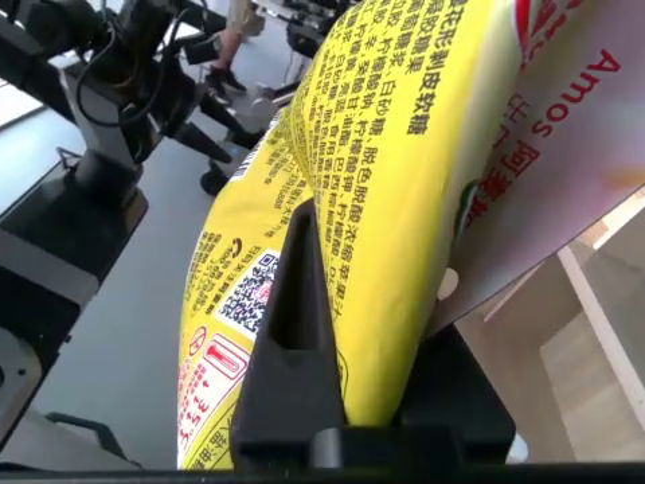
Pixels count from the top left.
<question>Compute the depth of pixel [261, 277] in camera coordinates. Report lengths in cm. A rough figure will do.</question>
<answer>Depth: 12 cm.</answer>
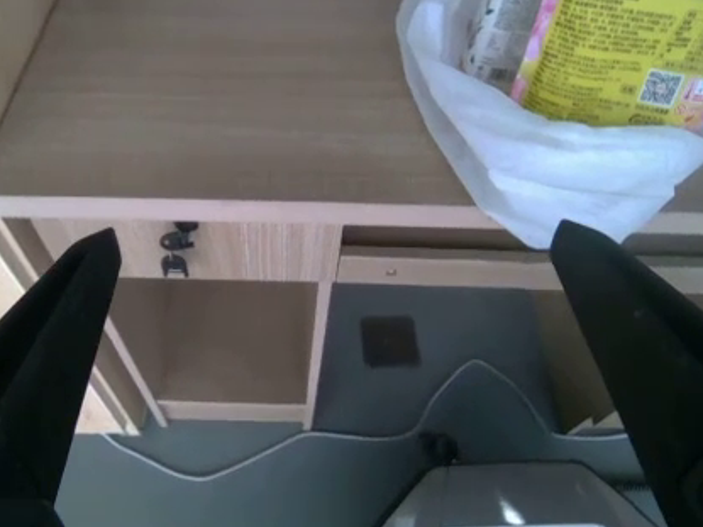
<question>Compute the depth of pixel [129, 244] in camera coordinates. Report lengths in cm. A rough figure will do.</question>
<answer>Depth: 50 cm.</answer>
